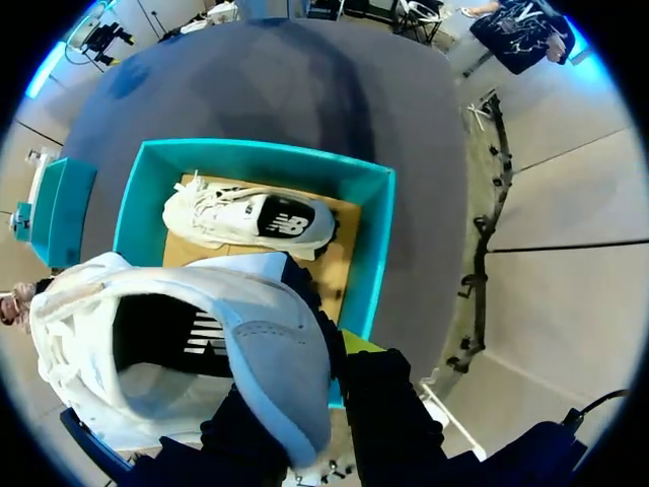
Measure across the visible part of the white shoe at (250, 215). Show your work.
Actual size: about 7.7 cm
Edge pixels: (246, 246), (255, 186)
Size in the image = sqrt((255 - 246)^2 + (246 - 186)^2) = 61 px
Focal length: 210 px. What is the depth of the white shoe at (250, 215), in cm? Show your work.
Depth = focal length * actual size / size in the image = 210 * 7.7 / 61 = 26.5 cm
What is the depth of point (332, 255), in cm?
35.7
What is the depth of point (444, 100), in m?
0.402
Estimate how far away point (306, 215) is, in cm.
31.3
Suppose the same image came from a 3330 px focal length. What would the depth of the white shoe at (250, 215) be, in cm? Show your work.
Depth = focal length * actual size / size in the image = 3330 * 7.7 / 61 = 420.3 cm
